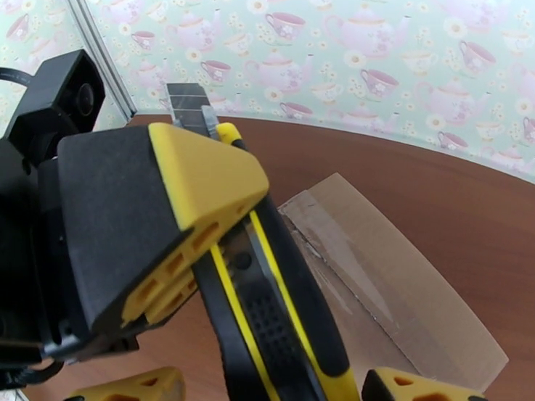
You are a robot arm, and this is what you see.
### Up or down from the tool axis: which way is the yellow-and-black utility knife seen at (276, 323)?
Up

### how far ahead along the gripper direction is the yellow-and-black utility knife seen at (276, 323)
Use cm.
0.6 cm

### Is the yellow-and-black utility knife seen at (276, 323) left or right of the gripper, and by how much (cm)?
Left by 0.4 cm

